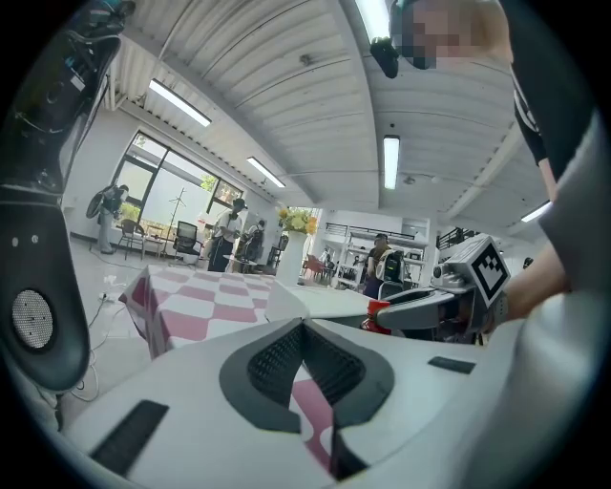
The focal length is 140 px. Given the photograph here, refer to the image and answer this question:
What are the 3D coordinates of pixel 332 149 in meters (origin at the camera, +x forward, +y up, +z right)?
(2.378, 1.741, 0.481)

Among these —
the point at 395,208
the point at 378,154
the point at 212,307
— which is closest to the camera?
the point at 212,307

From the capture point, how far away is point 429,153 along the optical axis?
1.664 metres

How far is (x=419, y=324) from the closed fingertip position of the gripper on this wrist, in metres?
0.127

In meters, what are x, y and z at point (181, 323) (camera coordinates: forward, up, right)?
(0.164, -0.124, -0.192)

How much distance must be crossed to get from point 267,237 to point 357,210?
10.883 ft

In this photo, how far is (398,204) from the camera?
139.21 inches

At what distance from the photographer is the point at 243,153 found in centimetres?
310.1

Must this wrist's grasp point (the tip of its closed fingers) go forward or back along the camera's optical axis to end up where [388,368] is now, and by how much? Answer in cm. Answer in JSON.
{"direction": "back", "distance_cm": 4.5}

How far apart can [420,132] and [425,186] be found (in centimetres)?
142.6

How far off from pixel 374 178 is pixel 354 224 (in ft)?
9.158

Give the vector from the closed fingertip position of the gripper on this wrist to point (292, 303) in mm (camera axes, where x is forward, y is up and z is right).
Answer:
(114, -44, -31)

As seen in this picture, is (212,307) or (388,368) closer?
(388,368)

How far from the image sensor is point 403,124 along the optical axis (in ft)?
4.655

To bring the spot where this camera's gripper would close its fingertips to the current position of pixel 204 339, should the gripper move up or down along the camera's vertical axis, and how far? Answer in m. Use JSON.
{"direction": "down", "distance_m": 0.083}

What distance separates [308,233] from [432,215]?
14.018 ft

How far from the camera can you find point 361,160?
8.058 feet

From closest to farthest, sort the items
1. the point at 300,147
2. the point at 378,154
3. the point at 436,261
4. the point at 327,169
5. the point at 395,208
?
the point at 378,154, the point at 300,147, the point at 327,169, the point at 395,208, the point at 436,261

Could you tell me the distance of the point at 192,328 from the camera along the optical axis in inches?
6.57

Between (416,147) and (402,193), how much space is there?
1.449 m

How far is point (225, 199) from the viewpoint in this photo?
4213 mm

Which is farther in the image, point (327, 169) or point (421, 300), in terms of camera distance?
point (327, 169)

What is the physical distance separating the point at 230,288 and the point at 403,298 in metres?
0.435

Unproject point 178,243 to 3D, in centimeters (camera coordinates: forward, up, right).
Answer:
(249.2, 0.4, -275.8)

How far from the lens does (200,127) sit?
87.28 inches

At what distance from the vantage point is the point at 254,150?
2.934 m

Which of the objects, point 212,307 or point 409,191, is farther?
point 409,191
